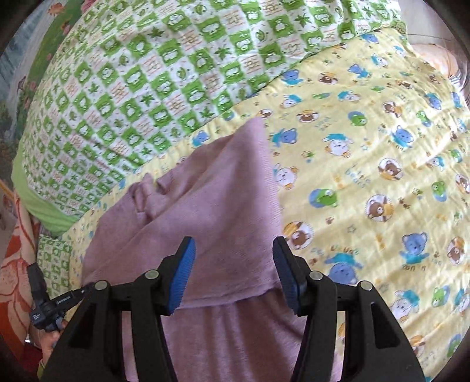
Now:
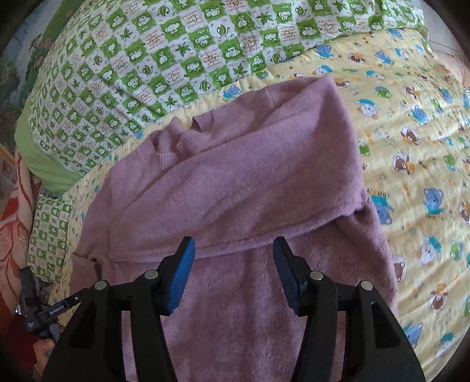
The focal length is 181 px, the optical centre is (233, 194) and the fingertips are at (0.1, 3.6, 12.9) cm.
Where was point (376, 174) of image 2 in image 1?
[344, 228]
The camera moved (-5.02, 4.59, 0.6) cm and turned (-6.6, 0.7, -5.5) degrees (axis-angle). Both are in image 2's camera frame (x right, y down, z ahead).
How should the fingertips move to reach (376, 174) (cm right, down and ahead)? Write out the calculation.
In image 1: (344, 228)
Lens distortion: too large to triangulate
Depth ≈ 14.7 cm
Right of the camera ≈ 15.2 cm
Down from the camera ≈ -2.0 cm
Offset = (right, down, depth) − fingertips = (15.2, -2.0, 14.7) − (0.1, 3.6, 12.9) = (15.1, -5.6, 1.8) cm
Would the fingertips close on that exact spot? no
